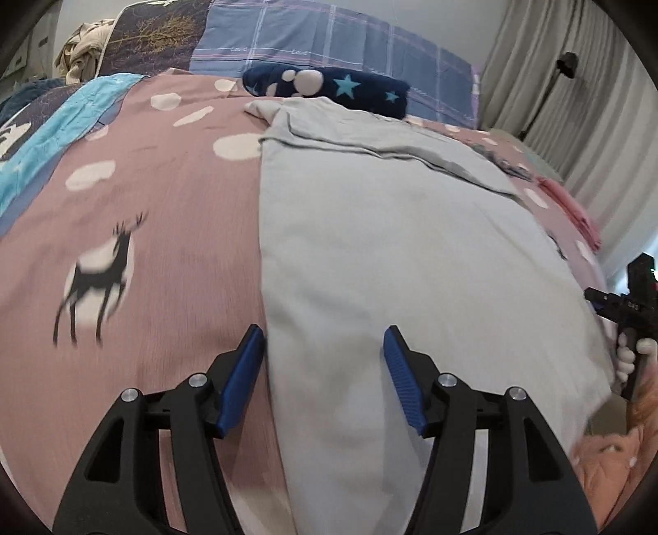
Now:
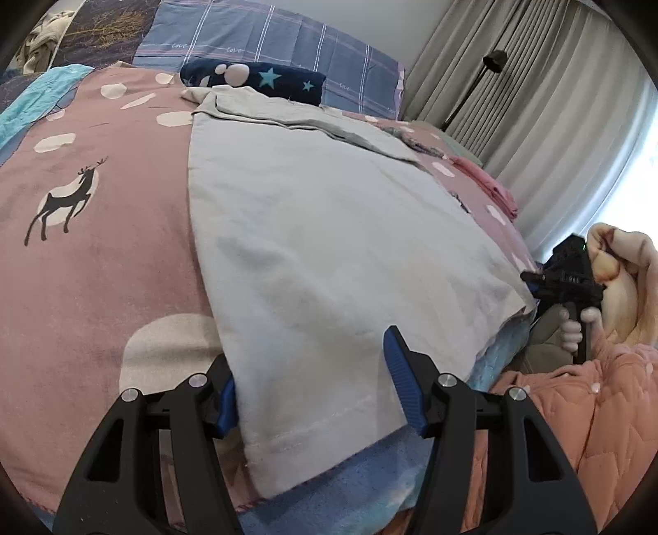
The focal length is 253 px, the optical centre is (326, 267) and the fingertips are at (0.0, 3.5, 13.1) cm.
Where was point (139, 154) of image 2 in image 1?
[191, 211]
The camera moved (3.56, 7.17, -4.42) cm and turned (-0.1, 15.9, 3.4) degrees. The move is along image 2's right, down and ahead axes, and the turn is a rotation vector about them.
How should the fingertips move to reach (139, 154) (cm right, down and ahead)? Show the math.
Match in image 1: (191, 211)
Lens distortion: too large to triangulate
Estimated depth ≈ 16.8 cm
Right of the camera ≈ -17.3 cm
Down from the camera ≈ -10.4 cm
From the fingertips = (right, down, depth) - fingertips = (-17.3, -10.4, 16.8) - (0.0, 3.5, 13.1) = (-17.3, -13.9, 3.7) cm
Would closing now pinch that exact spot? no
